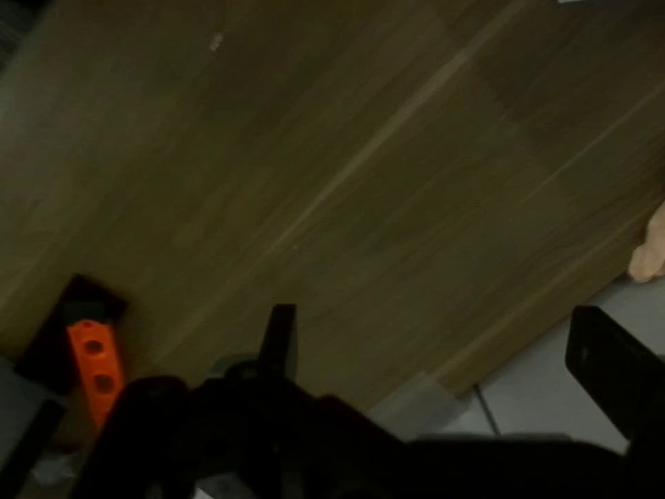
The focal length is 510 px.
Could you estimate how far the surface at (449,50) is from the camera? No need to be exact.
The depth of the surface at (449,50) is 19 in.
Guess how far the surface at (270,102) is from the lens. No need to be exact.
The depth of the surface at (270,102) is 19 in.
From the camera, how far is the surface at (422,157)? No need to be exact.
The camera is separated from the surface at (422,157) by 21 in.
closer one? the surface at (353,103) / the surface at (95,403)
From the camera's viewpoint, the closer of the surface at (353,103) and the surface at (95,403) is the surface at (353,103).
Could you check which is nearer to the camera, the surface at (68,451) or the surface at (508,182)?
Between the surface at (508,182) and the surface at (68,451), the nearer to the camera turns out to be the surface at (508,182).
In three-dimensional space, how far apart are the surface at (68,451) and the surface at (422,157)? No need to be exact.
Taking depth into account, the surface at (68,451) and the surface at (422,157) are 23 in apart.
